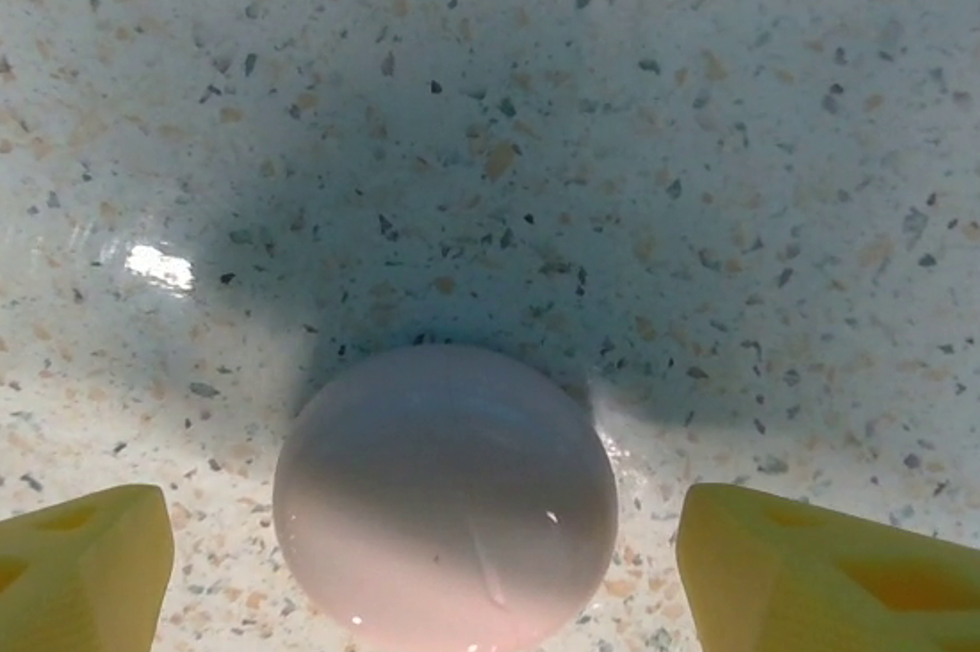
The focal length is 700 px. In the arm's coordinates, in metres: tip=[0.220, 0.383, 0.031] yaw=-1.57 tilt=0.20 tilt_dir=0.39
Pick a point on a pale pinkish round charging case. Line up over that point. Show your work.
Pale pinkish round charging case: at (448, 485)
Going straight down, the gripper lands at: (423, 514)
Gap right in the image: about 0.003 m
Gap up in the image: about 0.005 m
Image right, in the arm's axes = (cos(yaw), sin(yaw)) = (cos(-1.57), sin(-1.57)) = (0.001, -1.000)
Image up, in the arm's axes = (-sin(yaw), cos(yaw)) = (1.000, 0.001)
Move = gap right * image right + gap up * image up = 0.003 * (0.001, -1.000) + 0.005 * (1.000, 0.001) = (0.005, -0.003) m
Target = tip + move = (0.220, 0.383) + (0.005, -0.003) = (0.225, 0.380) m
Distance to move = sqrt(0.005^2 + (-0.003)^2) = 0.006 m
Lined up before moving (within 0.02 m)? 0.006 < 0.02, so yes
